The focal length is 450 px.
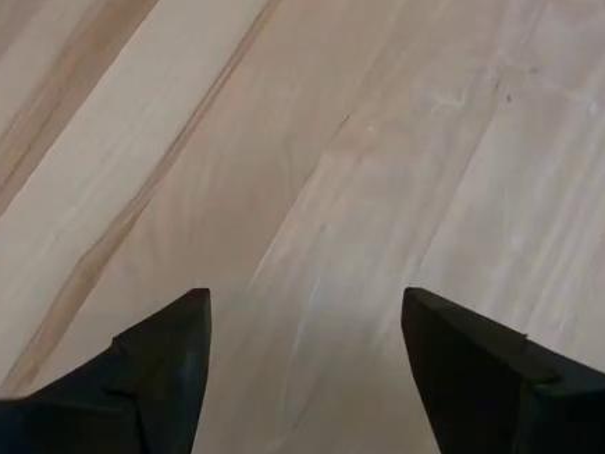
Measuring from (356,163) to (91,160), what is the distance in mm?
99

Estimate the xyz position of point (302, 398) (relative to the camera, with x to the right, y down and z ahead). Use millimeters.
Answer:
(0, 53, 139)

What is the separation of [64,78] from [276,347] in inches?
5.33

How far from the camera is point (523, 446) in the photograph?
0.210 ft

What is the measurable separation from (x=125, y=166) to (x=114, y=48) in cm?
5.4

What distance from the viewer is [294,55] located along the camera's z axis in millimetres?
176

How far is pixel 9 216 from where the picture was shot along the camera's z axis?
0.155m

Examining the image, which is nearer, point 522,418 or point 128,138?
point 522,418

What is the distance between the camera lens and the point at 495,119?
16.8 centimetres

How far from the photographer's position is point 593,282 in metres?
0.151

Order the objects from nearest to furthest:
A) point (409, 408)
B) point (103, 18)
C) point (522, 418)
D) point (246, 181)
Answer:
point (522, 418)
point (409, 408)
point (246, 181)
point (103, 18)

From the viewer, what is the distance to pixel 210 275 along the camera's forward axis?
150 millimetres

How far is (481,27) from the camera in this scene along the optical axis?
0.591ft

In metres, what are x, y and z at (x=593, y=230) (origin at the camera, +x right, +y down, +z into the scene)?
(0.094, 0.001, 0.157)

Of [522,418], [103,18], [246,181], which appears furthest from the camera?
[103,18]

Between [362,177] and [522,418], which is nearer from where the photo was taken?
[522,418]

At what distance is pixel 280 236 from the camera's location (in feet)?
0.507

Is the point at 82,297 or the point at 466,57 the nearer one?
the point at 82,297

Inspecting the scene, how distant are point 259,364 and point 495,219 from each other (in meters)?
0.092

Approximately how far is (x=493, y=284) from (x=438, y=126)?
58 mm

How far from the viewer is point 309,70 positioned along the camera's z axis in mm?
174

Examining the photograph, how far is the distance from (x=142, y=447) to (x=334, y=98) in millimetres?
141

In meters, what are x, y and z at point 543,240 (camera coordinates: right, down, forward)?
(0.078, 0.004, 0.155)
